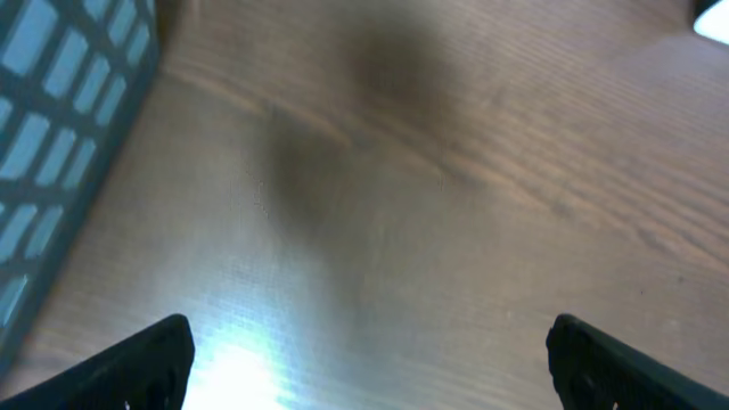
Pointing the fingers straight at the grey slatted basket at (80, 49) calls for a shift of 11.9 centimetres to the left and 6.4 centimetres up.
In the gripper's forward direction, the gap from the tips to the grey slatted basket at (80, 49) measures 9.4 centimetres.
